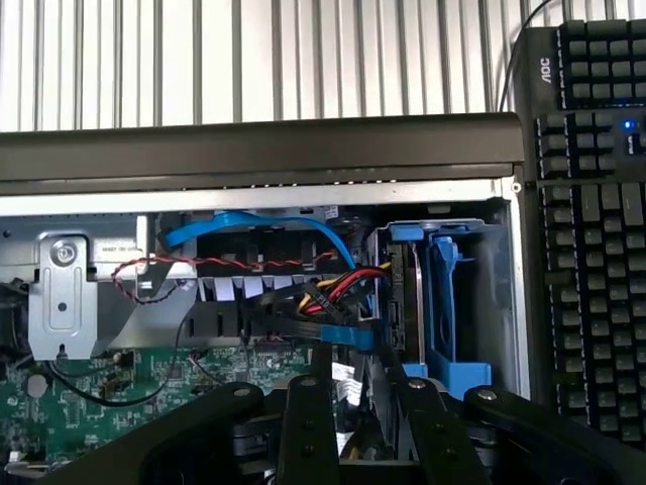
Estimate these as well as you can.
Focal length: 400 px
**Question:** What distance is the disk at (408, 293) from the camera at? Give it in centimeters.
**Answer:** Approximately 21.9 centimeters

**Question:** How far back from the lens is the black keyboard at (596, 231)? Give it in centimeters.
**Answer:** Approximately 33.4 centimeters

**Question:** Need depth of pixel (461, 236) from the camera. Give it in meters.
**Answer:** Approximately 0.256 meters

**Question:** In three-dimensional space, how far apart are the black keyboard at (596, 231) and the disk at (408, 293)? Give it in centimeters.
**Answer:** Approximately 22.2 centimeters

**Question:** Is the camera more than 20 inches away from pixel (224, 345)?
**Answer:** Nope

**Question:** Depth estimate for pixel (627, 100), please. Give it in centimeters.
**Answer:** Approximately 34.7 centimeters

